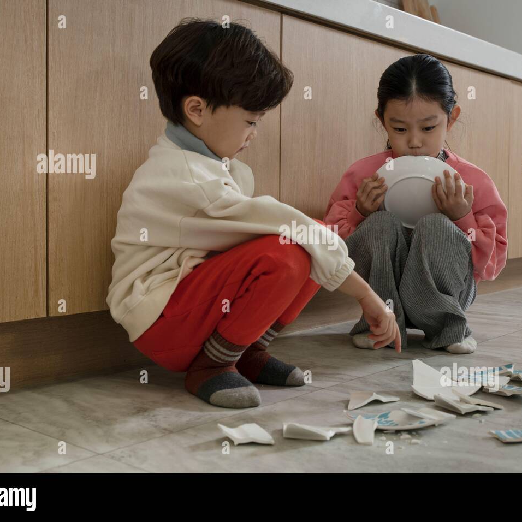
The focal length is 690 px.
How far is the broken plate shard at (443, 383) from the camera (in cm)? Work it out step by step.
Edge pixels: (412, 361), (479, 389)
Physical size ≈ 12.2 cm
Apparent size = √((479 - 412)² + (389 - 361)²) = 73 px
Depth = focal length · physical size / apparent size = 690 · 12.2 / 73 = 115.3 cm
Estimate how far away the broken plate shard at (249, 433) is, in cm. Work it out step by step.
Edge pixels: (217, 424), (274, 443)
Physical size ≈ 7.7 cm
Apparent size = √((274 - 217)² + (443 - 424)²) = 60 px
Depth = focal length · physical size / apparent size = 690 · 7.7 / 60 = 88.5 cm
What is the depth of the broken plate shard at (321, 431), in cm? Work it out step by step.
Edge pixels: (282, 427), (350, 432)
Physical size ≈ 8.8 cm
Apparent size = √((350 - 282)² + (432 - 427)²) = 68 px
Depth = focal length · physical size / apparent size = 690 · 8.8 / 68 = 89.3 cm
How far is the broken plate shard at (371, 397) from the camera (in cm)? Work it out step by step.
Edge pixels: (347, 408), (399, 398)
Physical size ≈ 8.4 cm
Apparent size = √((399 - 347)² + (408 - 398)²) = 53 px
Depth = focal length · physical size / apparent size = 690 · 8.4 / 53 = 109.4 cm
